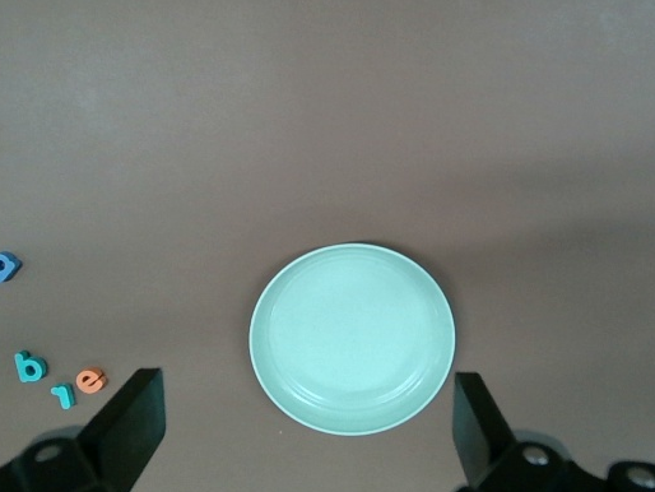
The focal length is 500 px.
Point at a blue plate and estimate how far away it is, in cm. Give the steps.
Location: (352, 335)
Opposite edges: (250, 339), (454, 339)
Size in the image = 454 − 250 = 204 px
Physical size ≈ 19.7 cm
Distance = focal length × physical size ÷ size in the image = 500 × 19.7 ÷ 204 = 48.3 cm
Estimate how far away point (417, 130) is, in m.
0.46
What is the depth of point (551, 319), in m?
0.49
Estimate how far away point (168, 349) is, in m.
0.50
